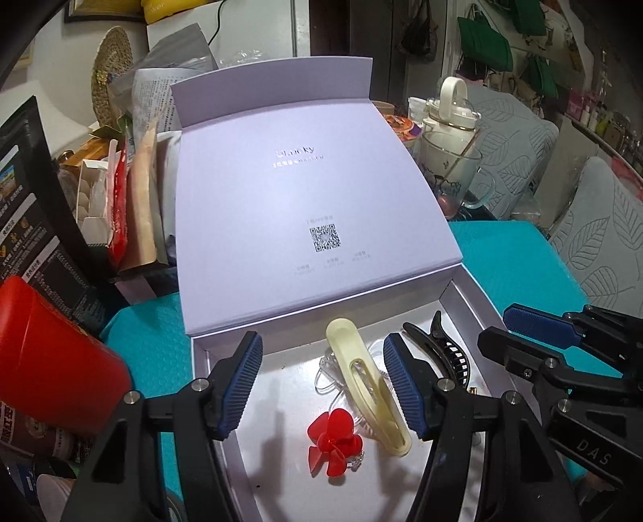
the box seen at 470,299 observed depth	7.1 in
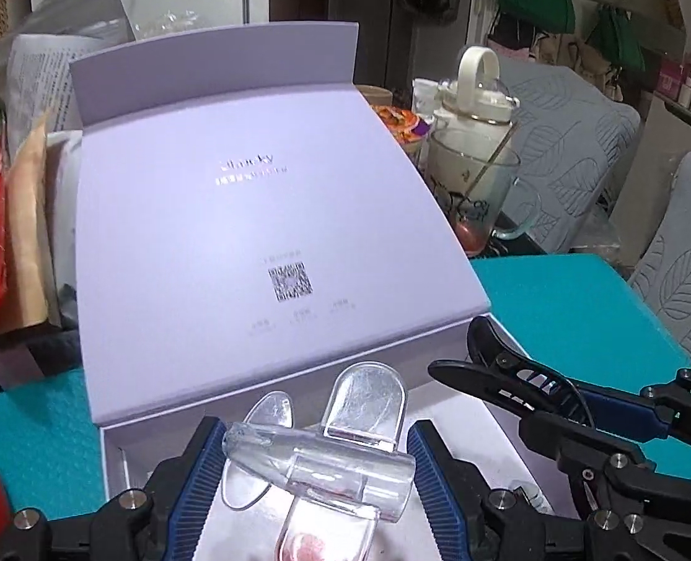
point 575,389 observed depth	5.2 in
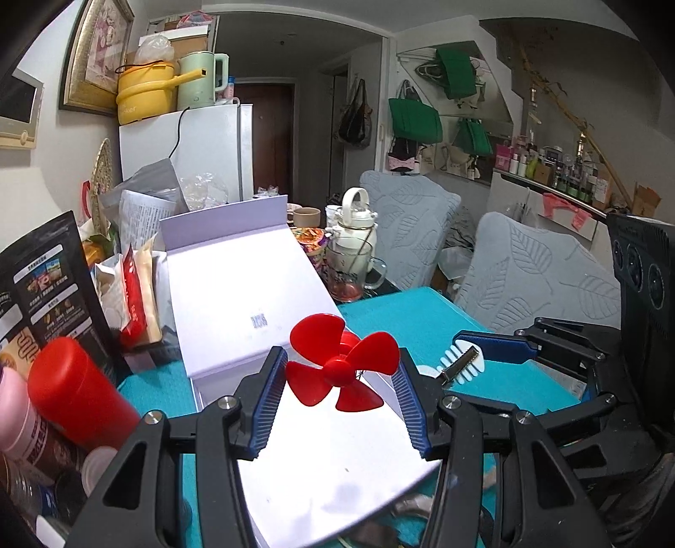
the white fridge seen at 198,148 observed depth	28.4 in
